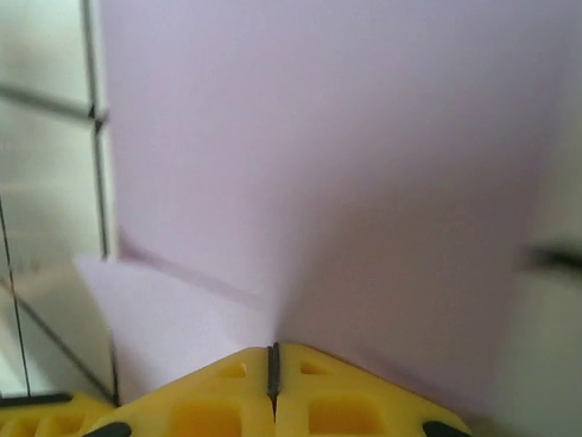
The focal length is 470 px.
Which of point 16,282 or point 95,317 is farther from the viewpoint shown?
point 16,282

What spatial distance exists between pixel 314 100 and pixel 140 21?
0.173ft

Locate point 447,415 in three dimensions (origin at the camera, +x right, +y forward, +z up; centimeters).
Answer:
(2.2, 6.7, -2.7)

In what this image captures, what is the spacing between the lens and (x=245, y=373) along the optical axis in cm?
8.0

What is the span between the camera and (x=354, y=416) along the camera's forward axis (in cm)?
7.3

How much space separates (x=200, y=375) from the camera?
0.256 ft

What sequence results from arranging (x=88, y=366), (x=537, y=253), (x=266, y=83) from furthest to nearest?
1. (x=88, y=366)
2. (x=266, y=83)
3. (x=537, y=253)

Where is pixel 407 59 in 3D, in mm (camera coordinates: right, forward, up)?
(16, 65, 22)

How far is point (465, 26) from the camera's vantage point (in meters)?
0.059

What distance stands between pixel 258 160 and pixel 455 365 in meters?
0.048

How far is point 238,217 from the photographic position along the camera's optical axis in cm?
9.7

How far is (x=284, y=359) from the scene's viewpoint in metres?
0.083

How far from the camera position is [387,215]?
7.3 cm

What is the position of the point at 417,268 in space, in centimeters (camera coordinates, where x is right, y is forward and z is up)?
(1.9, 7.2, -0.8)

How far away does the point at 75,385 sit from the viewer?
0.628 feet

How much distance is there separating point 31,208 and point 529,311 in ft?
0.584

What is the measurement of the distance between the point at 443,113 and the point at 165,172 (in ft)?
0.227

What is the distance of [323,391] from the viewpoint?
0.073 metres

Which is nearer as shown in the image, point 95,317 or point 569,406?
point 569,406

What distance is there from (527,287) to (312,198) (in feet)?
0.117

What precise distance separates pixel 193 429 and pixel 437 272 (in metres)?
0.045

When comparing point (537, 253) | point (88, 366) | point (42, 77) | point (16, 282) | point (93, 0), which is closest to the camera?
point (537, 253)

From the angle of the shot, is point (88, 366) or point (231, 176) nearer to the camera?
point (231, 176)
